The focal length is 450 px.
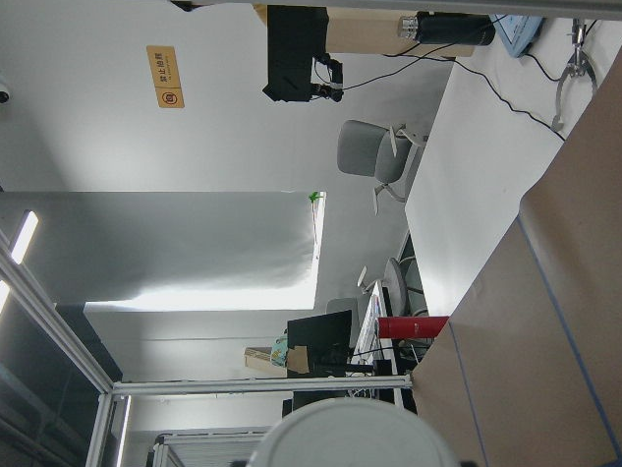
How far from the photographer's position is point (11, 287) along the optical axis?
0.919m

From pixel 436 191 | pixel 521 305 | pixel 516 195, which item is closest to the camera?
pixel 521 305

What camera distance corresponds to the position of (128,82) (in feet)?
8.831

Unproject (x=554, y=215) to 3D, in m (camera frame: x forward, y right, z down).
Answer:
(0.693, 0.373, -0.027)

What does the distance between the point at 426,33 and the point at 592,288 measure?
73.2cm

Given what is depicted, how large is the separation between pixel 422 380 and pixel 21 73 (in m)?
2.747

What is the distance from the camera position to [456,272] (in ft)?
4.348

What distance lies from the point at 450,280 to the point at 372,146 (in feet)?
4.966

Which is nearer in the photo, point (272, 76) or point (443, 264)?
point (272, 76)

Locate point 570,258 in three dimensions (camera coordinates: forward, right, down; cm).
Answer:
(65.8, 37.7, 3.6)

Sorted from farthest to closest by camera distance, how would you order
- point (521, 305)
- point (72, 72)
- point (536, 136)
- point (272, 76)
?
point (72, 72) > point (272, 76) > point (536, 136) > point (521, 305)

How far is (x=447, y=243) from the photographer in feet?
4.565

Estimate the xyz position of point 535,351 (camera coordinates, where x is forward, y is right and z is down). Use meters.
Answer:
(0.749, 0.370, 0.195)

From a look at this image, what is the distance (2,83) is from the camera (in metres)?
2.659

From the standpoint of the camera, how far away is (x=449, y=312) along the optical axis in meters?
1.376

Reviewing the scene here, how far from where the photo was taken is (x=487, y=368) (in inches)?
36.07

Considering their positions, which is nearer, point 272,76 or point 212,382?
point 272,76

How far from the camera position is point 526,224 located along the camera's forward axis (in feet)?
2.524

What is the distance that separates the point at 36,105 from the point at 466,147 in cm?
268.1

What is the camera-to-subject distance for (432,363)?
4.043ft

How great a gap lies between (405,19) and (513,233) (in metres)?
0.605

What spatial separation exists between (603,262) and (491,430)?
474 millimetres

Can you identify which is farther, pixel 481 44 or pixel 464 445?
pixel 481 44
